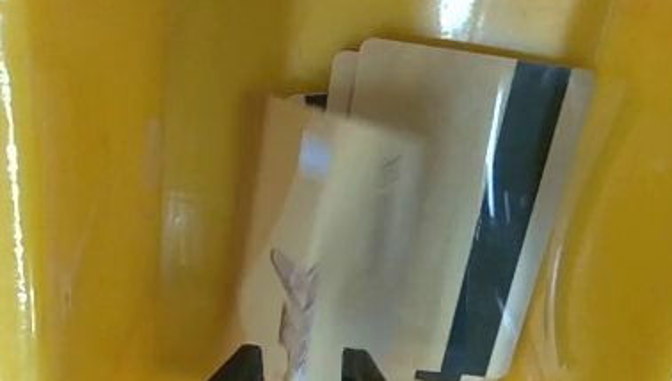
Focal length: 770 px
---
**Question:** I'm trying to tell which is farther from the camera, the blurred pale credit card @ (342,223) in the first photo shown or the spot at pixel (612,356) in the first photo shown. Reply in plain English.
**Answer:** Of the pair the blurred pale credit card @ (342,223) in the first photo shown and the spot at pixel (612,356) in the first photo shown, the one farther out is the blurred pale credit card @ (342,223) in the first photo shown.

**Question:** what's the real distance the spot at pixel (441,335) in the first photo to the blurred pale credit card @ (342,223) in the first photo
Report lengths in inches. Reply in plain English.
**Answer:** Measured point to point, the spot at pixel (441,335) in the first photo and the blurred pale credit card @ (342,223) in the first photo are 2.0 inches apart.

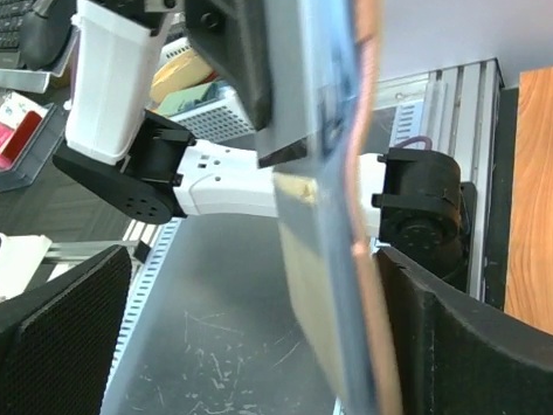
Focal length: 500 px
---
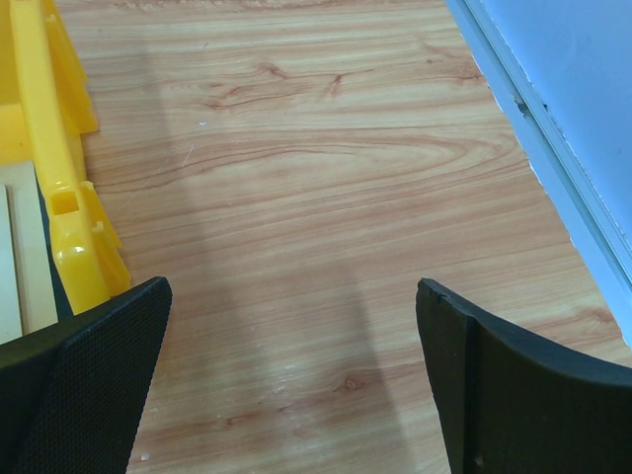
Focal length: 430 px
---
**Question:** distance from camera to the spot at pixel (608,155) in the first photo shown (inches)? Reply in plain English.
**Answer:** Looking through the camera, the spot at pixel (608,155) in the first photo shown is about 6.4 inches away.

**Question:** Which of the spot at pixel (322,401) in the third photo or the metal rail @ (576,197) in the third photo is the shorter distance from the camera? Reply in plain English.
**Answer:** In the comparison between the spot at pixel (322,401) in the third photo and the metal rail @ (576,197) in the third photo, the closer to the camera is the spot at pixel (322,401) in the third photo.

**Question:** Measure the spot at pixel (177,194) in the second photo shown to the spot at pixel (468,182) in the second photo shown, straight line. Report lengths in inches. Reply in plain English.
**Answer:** The distance separating the spot at pixel (177,194) in the second photo shown and the spot at pixel (468,182) in the second photo shown is roughly 12.9 inches.

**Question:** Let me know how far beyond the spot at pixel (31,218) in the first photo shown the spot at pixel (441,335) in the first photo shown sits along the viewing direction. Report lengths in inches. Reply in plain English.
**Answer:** Along the optical axis, the spot at pixel (441,335) in the first photo shown is offset behind the spot at pixel (31,218) in the first photo shown by 3.4 inches.

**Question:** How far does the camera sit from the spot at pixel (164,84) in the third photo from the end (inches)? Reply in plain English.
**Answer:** Seen from the camera, the spot at pixel (164,84) in the third photo from the end lies at a depth of 7.1 inches.

